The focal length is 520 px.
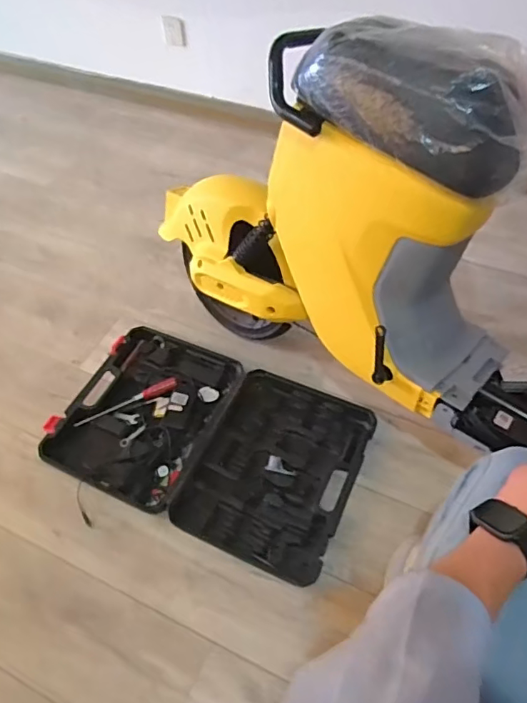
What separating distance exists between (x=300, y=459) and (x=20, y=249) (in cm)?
110.9

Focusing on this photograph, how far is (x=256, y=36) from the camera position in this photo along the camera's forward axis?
174.3cm

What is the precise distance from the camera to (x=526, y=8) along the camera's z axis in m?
1.413

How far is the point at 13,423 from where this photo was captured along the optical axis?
4.048 feet

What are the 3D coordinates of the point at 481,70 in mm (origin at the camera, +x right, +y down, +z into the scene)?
(276, -355, 660)

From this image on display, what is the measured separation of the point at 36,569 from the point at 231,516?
1.296 ft

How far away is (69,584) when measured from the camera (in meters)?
1.017

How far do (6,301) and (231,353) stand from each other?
0.686 metres

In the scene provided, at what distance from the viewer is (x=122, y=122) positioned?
6.144ft

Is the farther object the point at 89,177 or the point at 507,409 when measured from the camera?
the point at 89,177

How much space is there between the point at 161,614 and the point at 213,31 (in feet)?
5.737

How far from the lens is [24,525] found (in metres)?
1.086

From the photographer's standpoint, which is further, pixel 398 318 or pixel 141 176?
pixel 141 176

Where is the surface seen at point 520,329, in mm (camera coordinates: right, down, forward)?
(711, -60, 1446)

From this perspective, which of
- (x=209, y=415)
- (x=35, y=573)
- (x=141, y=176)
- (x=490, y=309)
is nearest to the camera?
(x=35, y=573)

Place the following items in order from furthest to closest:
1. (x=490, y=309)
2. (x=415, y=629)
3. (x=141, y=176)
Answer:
(x=141, y=176) → (x=490, y=309) → (x=415, y=629)

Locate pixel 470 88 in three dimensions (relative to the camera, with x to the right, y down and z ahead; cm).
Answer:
(26.6, -33.7, 66.9)

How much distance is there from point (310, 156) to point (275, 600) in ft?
2.578

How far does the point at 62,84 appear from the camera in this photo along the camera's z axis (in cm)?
202.9

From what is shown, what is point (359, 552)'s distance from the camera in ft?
3.343

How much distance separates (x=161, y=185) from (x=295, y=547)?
1237 millimetres

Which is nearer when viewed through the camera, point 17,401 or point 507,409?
point 507,409

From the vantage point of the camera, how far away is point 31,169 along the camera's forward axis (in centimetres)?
181.7
